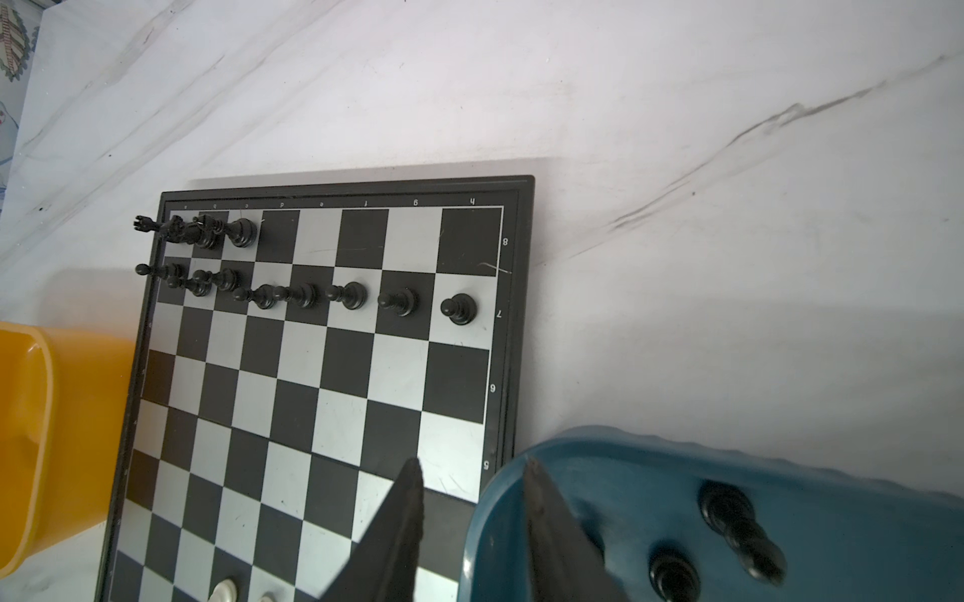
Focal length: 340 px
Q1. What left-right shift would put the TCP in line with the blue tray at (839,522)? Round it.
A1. Around 15 cm to the right.

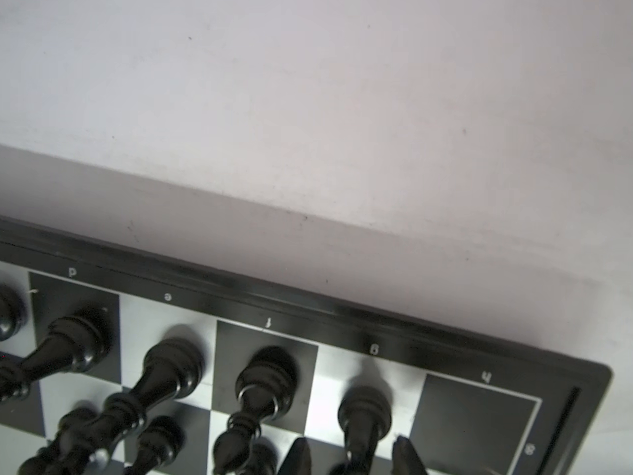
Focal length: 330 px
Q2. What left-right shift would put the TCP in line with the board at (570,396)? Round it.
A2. Around 7 cm to the right.

